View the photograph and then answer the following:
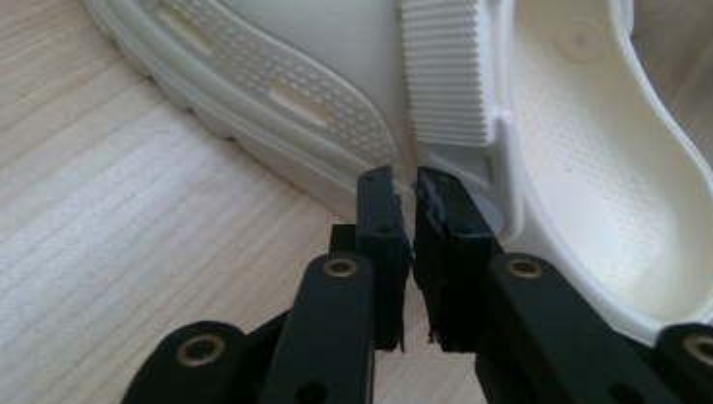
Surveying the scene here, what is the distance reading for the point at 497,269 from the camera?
0.222 feet

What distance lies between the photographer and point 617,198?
0.483 feet

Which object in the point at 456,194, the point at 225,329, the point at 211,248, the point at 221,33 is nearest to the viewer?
the point at 225,329

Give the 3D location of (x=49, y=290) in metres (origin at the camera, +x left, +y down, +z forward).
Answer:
(0.087, 0.025, 0.119)

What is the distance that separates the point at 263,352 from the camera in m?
0.07

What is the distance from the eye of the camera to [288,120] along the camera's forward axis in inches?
4.72

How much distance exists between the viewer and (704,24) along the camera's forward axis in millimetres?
254

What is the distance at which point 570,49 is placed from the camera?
0.14 m

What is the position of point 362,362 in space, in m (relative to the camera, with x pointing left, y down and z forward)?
(-0.001, 0.020, 0.053)

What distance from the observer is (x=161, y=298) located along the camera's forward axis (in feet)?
0.42

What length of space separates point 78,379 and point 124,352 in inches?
0.50

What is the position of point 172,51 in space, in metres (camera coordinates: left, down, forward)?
(0.053, -0.043, 0.120)

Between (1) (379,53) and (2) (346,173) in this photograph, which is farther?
(2) (346,173)

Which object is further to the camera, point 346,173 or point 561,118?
point 561,118

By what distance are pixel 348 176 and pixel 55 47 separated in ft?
0.34

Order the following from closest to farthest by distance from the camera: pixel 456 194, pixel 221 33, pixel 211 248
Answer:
pixel 456 194, pixel 221 33, pixel 211 248

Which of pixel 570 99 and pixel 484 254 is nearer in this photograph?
pixel 484 254

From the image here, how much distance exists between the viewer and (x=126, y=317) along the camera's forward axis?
0.12 metres

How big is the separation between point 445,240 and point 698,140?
0.23 metres

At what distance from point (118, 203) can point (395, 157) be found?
0.09 metres

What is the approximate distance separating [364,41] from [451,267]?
0.06m

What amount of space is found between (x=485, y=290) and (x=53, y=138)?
5.19 inches

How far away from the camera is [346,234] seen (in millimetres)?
93
